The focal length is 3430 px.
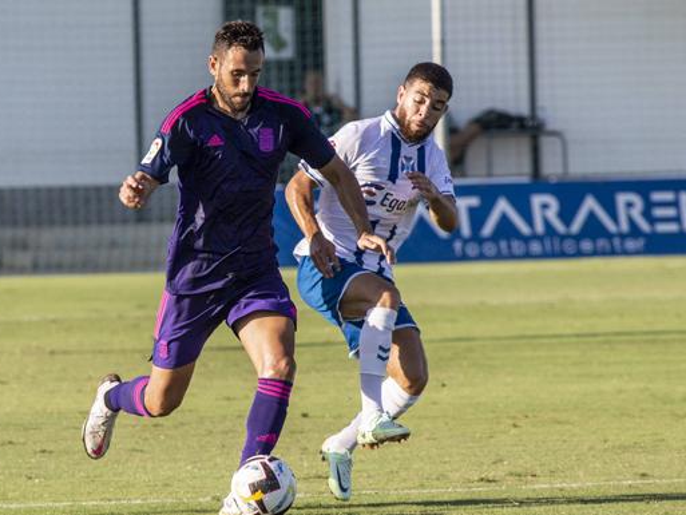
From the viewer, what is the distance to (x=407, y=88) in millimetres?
16329

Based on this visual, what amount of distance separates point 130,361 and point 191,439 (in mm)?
7183

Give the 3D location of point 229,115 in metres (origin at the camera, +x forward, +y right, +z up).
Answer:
(13.98, -0.46, 0.58)

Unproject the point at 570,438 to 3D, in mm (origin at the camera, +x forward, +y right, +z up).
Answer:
(18207, 1206, -958)

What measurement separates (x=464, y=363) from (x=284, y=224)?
14163 millimetres

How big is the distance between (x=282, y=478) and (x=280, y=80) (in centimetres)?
3568

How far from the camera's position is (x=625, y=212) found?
136 ft

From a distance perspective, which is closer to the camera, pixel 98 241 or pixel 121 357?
pixel 121 357

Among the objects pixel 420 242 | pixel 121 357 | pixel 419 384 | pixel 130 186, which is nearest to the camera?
pixel 130 186

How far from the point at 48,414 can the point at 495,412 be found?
2.70 metres

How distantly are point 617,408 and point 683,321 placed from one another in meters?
10.1

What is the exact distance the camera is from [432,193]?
51.7 ft

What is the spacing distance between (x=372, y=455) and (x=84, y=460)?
1.51 m

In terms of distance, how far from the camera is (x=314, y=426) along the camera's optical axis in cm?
1947

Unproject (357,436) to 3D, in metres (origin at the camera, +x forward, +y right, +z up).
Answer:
(15.16, 0.07, -0.79)

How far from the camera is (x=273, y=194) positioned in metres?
14.4

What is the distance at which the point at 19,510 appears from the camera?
1426cm

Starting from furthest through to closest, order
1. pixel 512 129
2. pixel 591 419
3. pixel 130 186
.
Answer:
pixel 512 129 > pixel 591 419 > pixel 130 186

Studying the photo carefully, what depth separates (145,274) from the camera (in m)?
44.4

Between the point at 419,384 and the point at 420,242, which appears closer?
the point at 419,384

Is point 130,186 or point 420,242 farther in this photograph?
point 420,242

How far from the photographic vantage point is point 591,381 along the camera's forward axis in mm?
23146

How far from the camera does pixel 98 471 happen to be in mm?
16481
